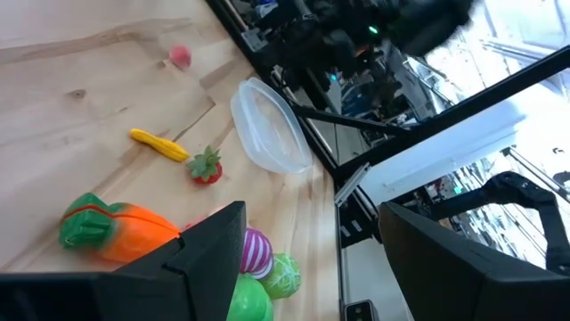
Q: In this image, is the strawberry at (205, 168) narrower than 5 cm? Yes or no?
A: Yes
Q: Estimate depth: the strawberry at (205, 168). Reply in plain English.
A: Looks like 31.5 cm.
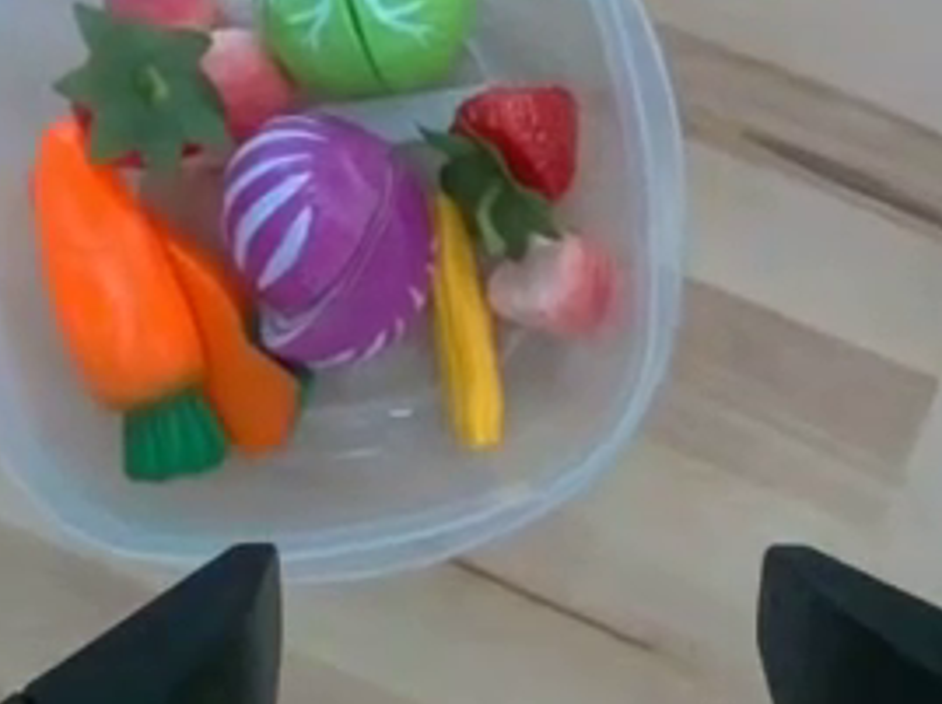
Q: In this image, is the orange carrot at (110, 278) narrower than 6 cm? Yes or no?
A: Yes
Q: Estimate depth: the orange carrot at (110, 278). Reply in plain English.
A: Looks like 26.7 cm.
